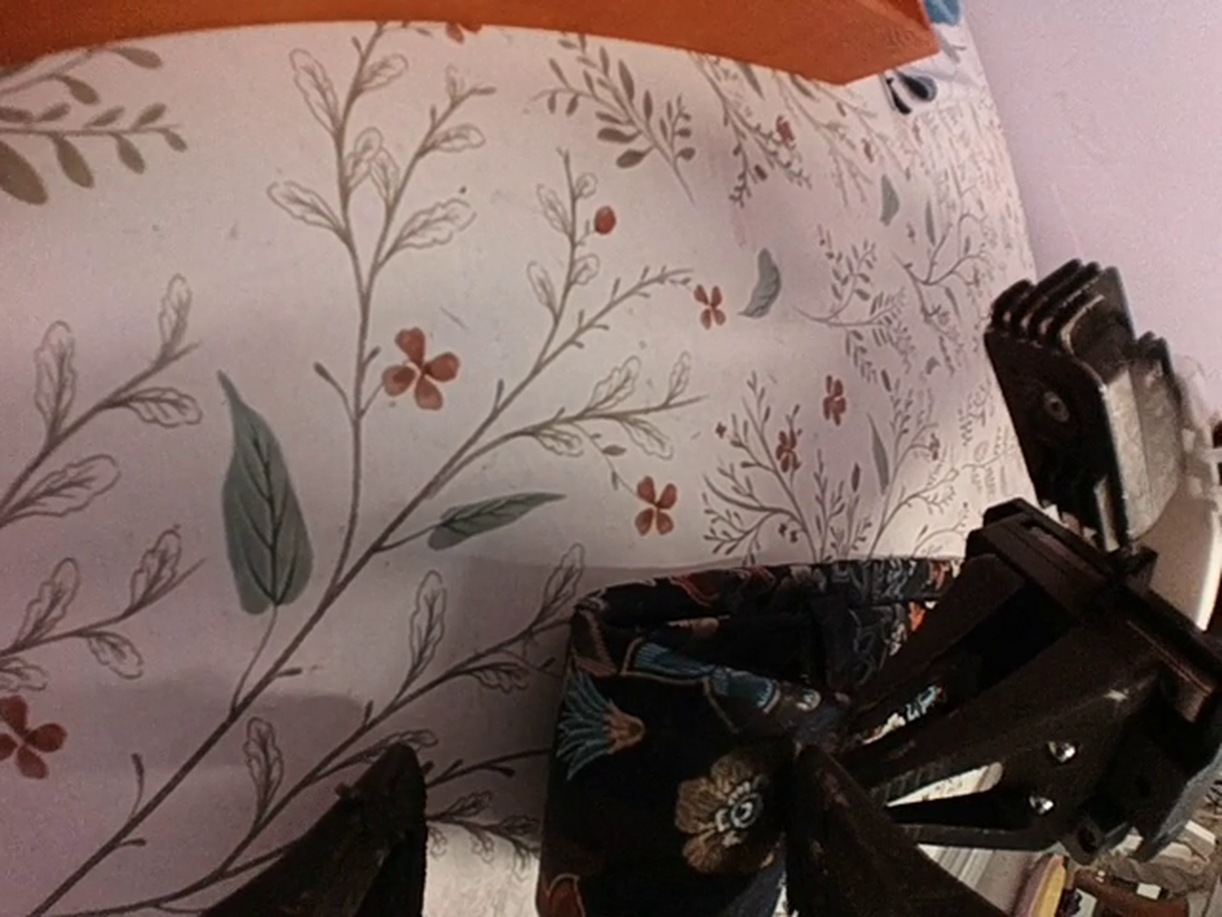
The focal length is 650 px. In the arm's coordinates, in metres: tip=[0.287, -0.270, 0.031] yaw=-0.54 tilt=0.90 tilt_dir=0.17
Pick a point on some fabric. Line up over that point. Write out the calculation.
Fabric: pixel (655, 335)
Where the gripper would land: (606, 779)
Gap right in the picture: about 0.042 m
Gap up in the picture: about 0.082 m
Picture right, in the arm's axes = (cos(yaw), sin(yaw)) = (cos(-0.54), sin(-0.54)) = (0.858, -0.514)
Picture up, in the arm's axes = (-sin(yaw), cos(yaw)) = (0.514, 0.858)
Move = gap right * picture right + gap up * picture up = 0.042 * (0.858, -0.514) + 0.082 * (0.514, 0.858) = (0.078, 0.049) m
Goal = tip + move = (0.287, -0.270) + (0.078, 0.049) = (0.365, -0.221) m
Length of the move = sqrt(0.078^2 + 0.049^2) = 0.092 m
Lined up before moving (within 0.02 m)? 0.092 >= 0.02, so no
